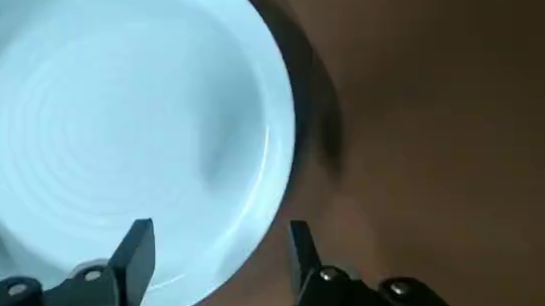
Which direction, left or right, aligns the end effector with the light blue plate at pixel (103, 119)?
Left
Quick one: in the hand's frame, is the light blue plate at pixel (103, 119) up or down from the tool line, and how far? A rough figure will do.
Up: 4 centimetres
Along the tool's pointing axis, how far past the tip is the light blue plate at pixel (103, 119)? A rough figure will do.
4 centimetres
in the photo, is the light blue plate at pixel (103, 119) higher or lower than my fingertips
Higher
